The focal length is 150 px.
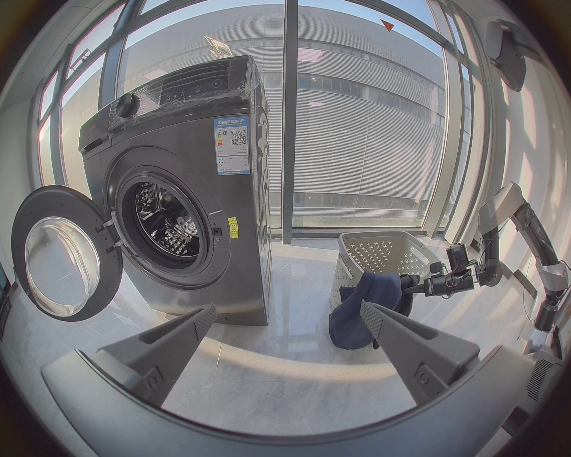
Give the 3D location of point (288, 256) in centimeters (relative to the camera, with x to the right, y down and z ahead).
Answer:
(2.4, 18.4, 101.9)

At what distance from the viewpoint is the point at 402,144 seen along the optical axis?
958 millimetres

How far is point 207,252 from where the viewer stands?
1.271 ft

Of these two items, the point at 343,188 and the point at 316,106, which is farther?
the point at 343,188

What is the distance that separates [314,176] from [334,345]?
3.333 ft

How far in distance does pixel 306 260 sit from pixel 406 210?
1132 mm

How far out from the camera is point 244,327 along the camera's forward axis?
57.5 centimetres

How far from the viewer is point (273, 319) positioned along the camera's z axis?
2.026 ft

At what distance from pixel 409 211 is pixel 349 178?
776 mm

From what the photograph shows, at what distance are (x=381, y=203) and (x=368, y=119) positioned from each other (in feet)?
2.275

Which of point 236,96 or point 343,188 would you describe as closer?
point 236,96

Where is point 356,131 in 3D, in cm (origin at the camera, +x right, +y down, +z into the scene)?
(50.8, -68.8, 92.5)

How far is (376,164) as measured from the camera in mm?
1044

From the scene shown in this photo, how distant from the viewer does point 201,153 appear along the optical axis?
26.4 centimetres

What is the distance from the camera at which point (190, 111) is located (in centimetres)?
21.9

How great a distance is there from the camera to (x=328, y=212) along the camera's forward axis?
1.220 meters

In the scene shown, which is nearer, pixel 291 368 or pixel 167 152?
pixel 167 152
